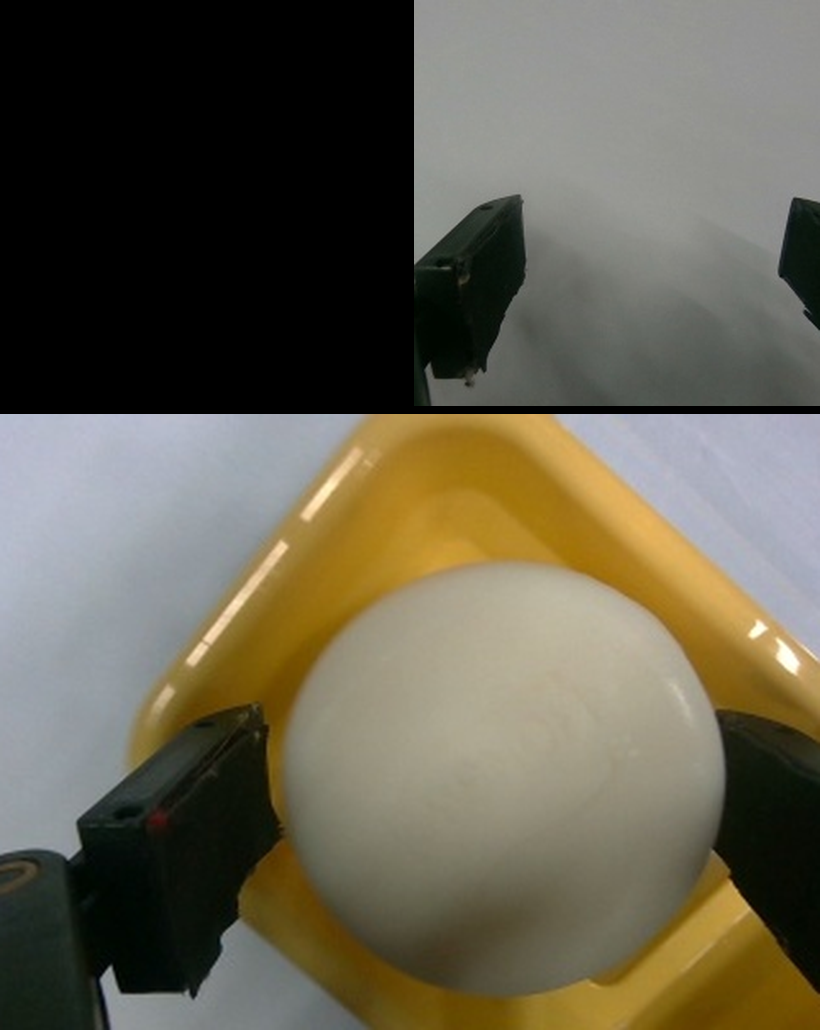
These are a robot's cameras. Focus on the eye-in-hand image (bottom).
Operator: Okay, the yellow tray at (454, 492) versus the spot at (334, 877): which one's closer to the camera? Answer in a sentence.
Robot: That would be the spot at (334, 877).
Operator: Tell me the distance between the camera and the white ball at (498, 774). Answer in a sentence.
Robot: The white ball at (498, 774) sits about 7 cm away.
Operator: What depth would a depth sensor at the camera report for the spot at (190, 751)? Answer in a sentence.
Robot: It's about 8 cm away.
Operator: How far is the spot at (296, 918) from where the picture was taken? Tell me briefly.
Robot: 10 cm, roughly.
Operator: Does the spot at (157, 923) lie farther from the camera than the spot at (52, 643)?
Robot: no
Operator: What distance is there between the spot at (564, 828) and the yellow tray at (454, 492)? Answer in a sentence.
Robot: It comes to 6 cm.
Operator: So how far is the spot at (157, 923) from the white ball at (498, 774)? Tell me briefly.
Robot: approx 4 cm
